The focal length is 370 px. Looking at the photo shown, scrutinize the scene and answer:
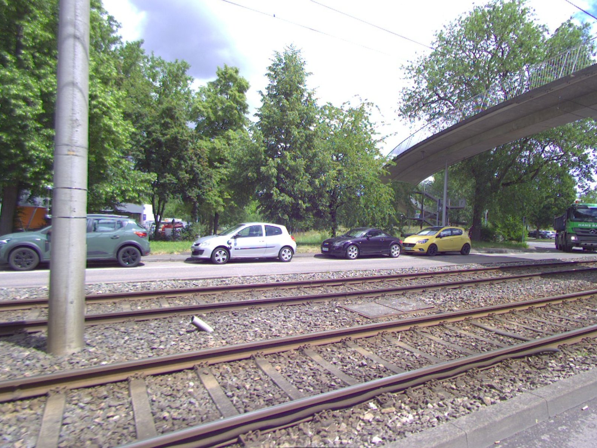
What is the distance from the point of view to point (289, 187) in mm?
18051

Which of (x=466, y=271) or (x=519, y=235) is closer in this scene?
(x=466, y=271)

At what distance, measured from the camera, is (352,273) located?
33.7 feet

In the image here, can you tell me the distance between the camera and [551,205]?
48.6 m

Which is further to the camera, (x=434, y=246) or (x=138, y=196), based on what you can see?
(x=434, y=246)

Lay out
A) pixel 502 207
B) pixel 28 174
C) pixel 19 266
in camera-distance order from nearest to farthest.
pixel 19 266 < pixel 28 174 < pixel 502 207

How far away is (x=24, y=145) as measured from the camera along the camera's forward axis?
40.1ft

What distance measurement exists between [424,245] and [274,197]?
7.66 m

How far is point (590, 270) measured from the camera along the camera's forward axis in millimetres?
12616

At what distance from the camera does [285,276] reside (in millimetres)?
9339

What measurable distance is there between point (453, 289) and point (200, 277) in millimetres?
5890

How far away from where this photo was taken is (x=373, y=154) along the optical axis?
2296 cm

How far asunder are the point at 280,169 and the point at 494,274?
10911 mm

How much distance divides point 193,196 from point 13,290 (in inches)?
788

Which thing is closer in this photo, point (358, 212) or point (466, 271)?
point (466, 271)

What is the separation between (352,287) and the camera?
8.83 meters

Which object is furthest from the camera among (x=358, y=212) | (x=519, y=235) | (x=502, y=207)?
(x=519, y=235)

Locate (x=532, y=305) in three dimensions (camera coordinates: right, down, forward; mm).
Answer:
(4739, 1584, 7215)

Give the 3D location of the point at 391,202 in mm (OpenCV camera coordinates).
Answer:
(6327, -1381, 24623)

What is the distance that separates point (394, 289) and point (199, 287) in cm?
427

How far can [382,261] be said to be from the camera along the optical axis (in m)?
13.9

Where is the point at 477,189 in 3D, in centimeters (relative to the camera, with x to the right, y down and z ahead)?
(1351, -254, 2723)

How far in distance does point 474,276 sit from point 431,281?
1.71 meters
